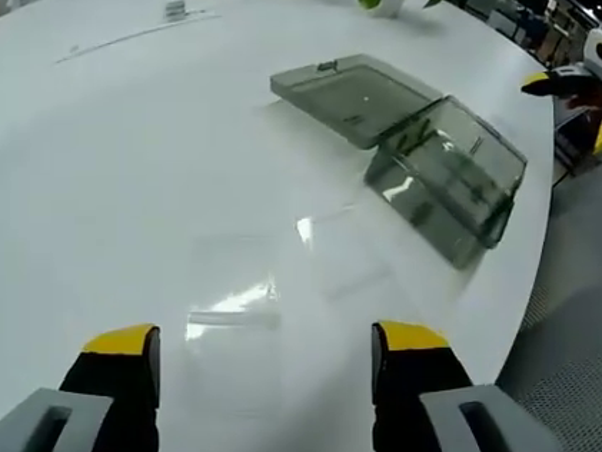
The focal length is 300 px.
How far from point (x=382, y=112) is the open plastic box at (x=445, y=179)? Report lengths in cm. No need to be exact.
9 cm
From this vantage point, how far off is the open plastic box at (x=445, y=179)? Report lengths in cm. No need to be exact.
27 cm
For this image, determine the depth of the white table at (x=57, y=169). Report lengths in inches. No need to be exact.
7 in
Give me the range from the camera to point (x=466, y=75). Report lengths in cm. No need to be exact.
49 cm
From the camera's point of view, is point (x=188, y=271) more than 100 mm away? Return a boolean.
true
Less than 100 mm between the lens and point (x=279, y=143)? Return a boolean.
false
